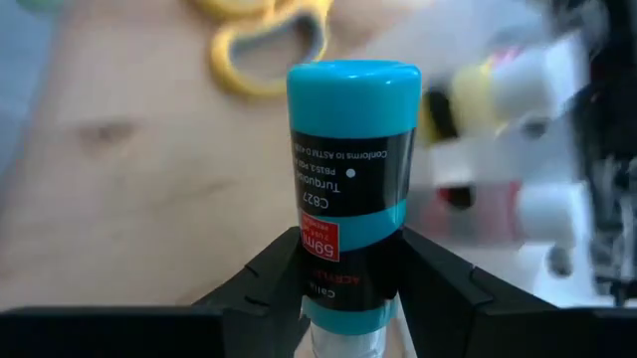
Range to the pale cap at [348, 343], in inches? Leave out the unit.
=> 3.9
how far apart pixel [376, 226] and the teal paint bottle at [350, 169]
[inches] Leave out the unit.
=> 0.7
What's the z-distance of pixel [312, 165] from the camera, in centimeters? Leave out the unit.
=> 8.4
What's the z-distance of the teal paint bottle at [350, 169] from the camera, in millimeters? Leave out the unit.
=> 81
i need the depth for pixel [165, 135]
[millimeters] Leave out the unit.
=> 125
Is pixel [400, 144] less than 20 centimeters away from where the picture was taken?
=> yes
